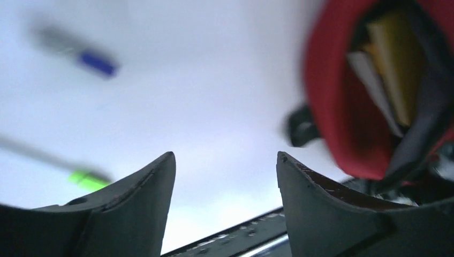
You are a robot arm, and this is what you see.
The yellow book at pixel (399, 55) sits 25.6cm from the gripper's fingertips.
